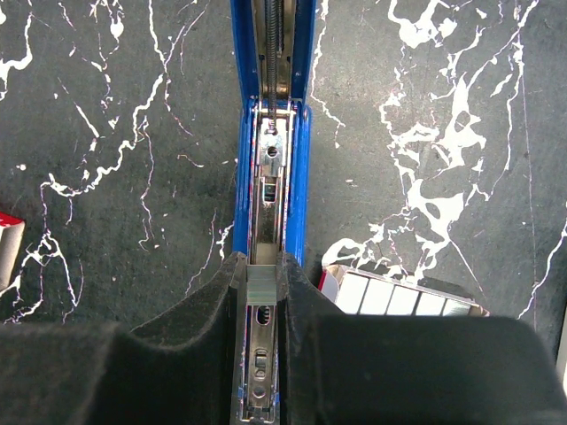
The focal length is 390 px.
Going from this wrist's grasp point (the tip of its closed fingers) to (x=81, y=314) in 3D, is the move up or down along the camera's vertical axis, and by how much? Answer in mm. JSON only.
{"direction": "down", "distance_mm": 35}

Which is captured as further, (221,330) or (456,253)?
(456,253)

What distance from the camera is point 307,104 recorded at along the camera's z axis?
178 millimetres

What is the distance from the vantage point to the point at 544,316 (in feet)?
0.632

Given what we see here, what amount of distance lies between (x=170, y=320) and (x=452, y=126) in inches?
6.05

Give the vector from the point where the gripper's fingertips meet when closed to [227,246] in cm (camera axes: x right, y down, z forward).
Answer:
(-1.9, -0.2, 4.2)

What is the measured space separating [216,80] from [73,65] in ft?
0.220

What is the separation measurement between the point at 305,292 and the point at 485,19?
0.494 ft

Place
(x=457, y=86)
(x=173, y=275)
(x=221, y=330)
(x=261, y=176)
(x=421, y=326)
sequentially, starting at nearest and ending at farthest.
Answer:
(x=421, y=326) → (x=221, y=330) → (x=261, y=176) → (x=457, y=86) → (x=173, y=275)

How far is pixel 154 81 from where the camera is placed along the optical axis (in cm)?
17.8

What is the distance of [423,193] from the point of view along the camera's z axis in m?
0.183

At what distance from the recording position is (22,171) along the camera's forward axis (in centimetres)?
18.7

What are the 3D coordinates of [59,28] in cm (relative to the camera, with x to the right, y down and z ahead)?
(-10.2, -8.4, 17.4)

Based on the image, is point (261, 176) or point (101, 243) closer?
point (261, 176)

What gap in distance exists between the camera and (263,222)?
6.09 inches

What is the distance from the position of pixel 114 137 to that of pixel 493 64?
17.8 cm

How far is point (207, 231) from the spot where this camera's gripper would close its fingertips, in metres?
0.051

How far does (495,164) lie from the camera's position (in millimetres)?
180

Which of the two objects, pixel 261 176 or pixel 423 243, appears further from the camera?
pixel 423 243

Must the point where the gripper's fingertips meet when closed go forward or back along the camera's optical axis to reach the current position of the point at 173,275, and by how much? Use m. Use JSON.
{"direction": "forward", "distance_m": 0.046}

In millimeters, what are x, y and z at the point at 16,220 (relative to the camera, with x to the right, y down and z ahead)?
(-132, 4, 188)

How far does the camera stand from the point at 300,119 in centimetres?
15.3

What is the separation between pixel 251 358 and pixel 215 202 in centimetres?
7.4

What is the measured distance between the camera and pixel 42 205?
19.0 centimetres

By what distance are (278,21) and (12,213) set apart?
16.6 cm

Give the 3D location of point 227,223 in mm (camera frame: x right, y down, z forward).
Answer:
(-28, 5, 189)

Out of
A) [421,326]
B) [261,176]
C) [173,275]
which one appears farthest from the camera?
[173,275]
